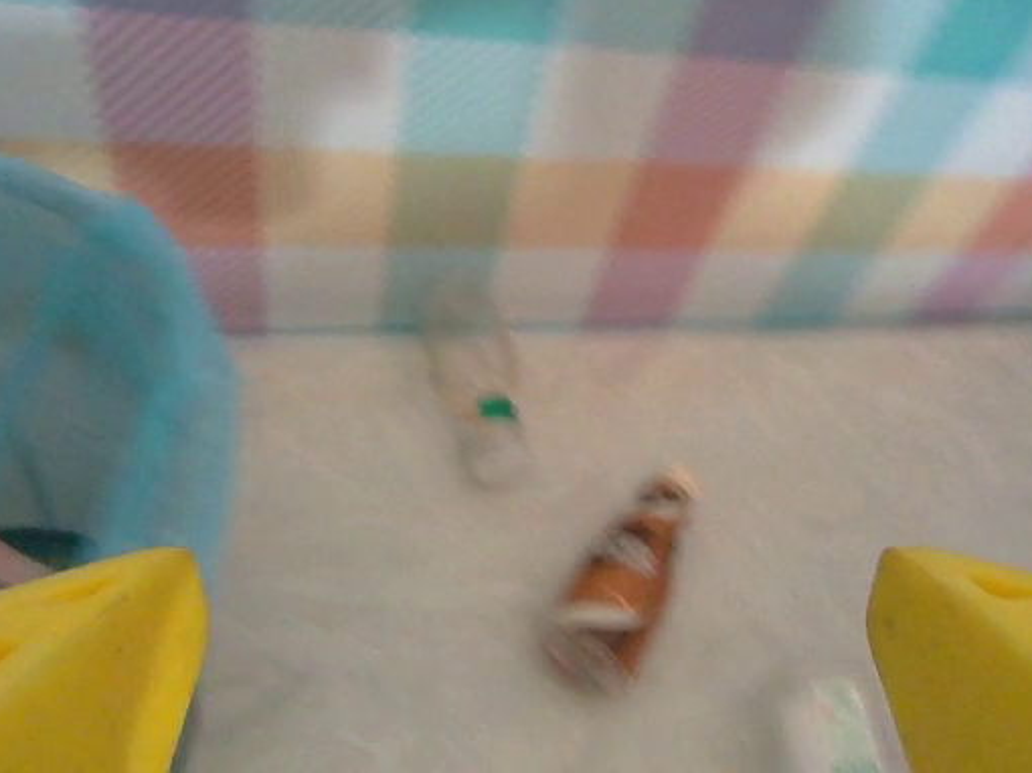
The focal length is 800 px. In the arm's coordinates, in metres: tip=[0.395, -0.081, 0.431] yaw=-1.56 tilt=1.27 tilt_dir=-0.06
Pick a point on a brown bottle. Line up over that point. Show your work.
Brown bottle: at (620, 583)
Going straight down, the gripper lands: below the image
Gap right in the image: about 0.129 m
Gap up in the image: about 0.174 m
Image right, in the arm's axes = (cos(yaw), sin(yaw)) = (cos(-1.56), sin(-1.56)) = (0.011, -1.000)
Image up, in the arm's axes = (-sin(yaw), cos(yaw)) = (1.000, 0.011)
Move = gap right * image right + gap up * image up = 0.129 * (0.011, -1.000) + 0.174 * (1.000, 0.011) = (0.175, -0.127) m
Goal = tip + move = (0.395, -0.081) + (0.175, -0.127) = (0.570, -0.208) m
Length of the move = sqrt(0.175^2 + (-0.127)^2) = 0.216 m
Lined up before the move (within 0.02 m)? 0.216 >= 0.02, so no
